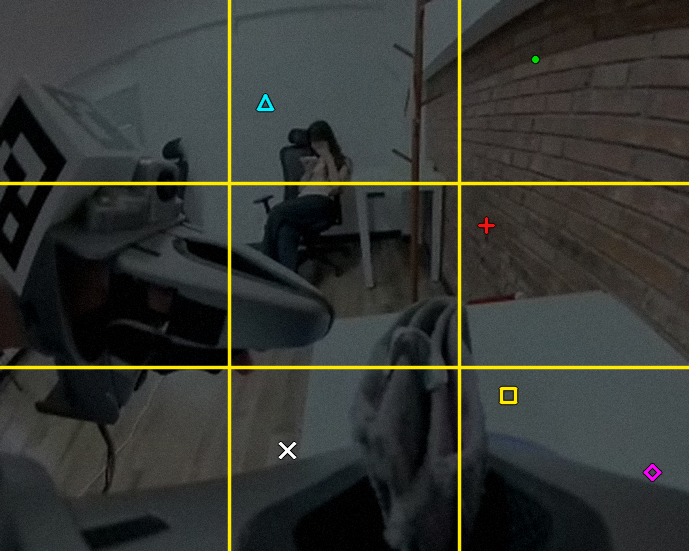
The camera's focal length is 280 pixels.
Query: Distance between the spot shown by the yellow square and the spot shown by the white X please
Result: 104.3 centimetres
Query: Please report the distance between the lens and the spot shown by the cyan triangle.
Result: 238.8 centimetres
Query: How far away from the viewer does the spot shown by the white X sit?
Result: 106.8 centimetres
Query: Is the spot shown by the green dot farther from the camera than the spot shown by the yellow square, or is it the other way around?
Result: The spot shown by the green dot
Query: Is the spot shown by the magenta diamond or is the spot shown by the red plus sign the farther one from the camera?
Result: The spot shown by the red plus sign
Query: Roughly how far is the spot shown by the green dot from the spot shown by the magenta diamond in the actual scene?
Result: 104.5 centimetres
